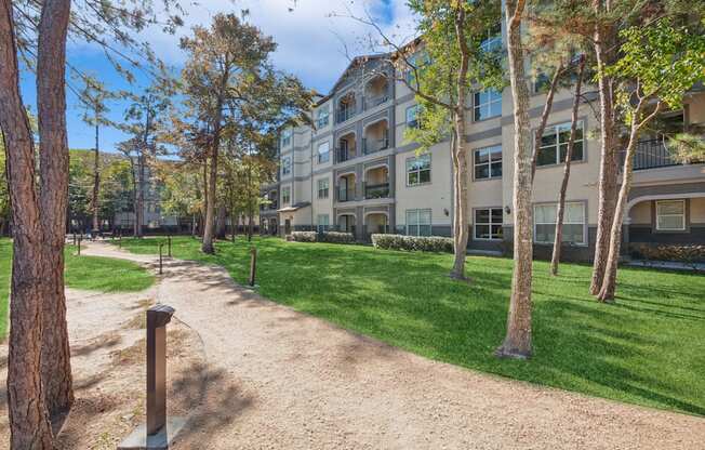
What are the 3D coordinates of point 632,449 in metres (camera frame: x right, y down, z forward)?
(2.45, 1.97, 2.88)

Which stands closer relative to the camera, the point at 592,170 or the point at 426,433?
the point at 426,433

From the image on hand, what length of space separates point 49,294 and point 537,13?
11.3m

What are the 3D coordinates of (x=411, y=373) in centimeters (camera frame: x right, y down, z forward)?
(76, 193, 426)

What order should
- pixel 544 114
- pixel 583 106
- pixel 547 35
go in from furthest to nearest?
pixel 583 106 → pixel 544 114 → pixel 547 35

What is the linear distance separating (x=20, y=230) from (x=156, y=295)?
6.99m

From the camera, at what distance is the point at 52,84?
319cm

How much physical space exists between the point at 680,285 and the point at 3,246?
37.7m

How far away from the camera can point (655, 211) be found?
14422 millimetres

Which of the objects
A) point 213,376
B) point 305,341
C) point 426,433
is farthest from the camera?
point 305,341

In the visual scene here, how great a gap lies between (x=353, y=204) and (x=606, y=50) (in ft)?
66.5

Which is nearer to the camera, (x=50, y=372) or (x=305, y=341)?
(x=50, y=372)

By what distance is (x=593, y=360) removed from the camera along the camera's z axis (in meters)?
4.69

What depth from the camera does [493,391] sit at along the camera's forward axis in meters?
3.85

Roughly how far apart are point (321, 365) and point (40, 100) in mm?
4263

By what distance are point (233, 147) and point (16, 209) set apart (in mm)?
20294

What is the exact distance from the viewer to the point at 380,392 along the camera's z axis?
12.4 ft

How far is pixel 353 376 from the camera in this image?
13.7 ft

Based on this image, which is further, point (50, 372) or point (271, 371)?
point (271, 371)

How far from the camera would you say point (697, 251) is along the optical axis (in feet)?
40.0

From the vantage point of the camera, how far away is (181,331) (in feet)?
19.4

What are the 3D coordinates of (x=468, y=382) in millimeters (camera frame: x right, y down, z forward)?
(1428, 1933, 4035)

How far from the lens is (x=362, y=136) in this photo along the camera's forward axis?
2664 centimetres
